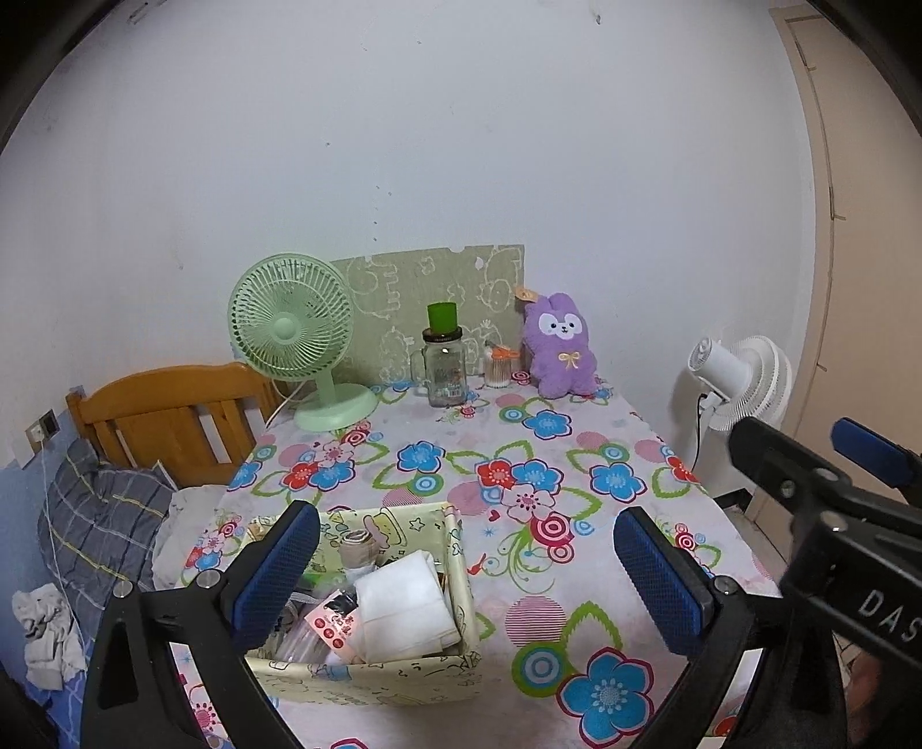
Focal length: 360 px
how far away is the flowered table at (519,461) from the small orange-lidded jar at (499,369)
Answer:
Just about 10.2 inches.
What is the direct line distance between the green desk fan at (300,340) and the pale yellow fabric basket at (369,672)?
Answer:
They're about 18.3 inches apart.
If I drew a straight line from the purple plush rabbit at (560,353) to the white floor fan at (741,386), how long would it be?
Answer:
That's roughly 18.8 inches.
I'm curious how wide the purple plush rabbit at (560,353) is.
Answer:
About 5.1 inches across.
